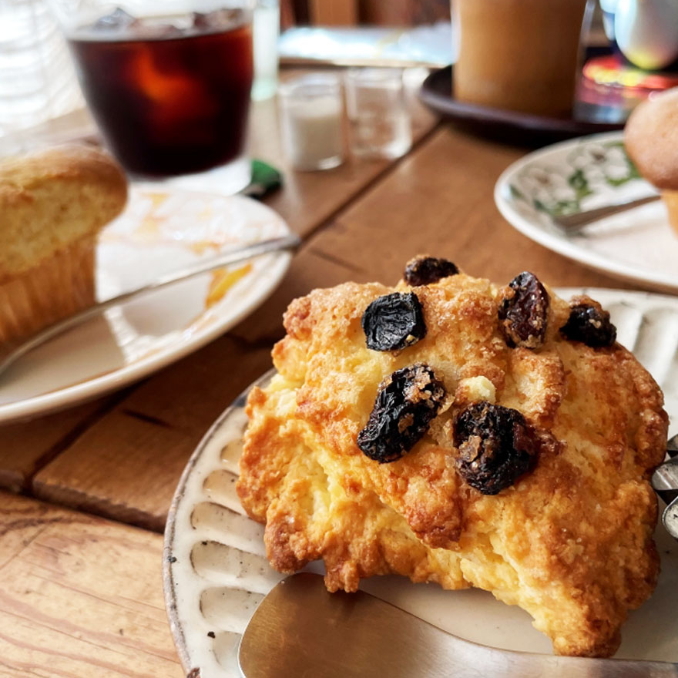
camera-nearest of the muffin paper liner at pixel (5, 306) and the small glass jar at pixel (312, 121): muffin paper liner
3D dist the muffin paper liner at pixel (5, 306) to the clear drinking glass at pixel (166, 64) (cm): 14.0
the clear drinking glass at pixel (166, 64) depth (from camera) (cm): 45.0
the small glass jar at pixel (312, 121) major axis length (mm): 45
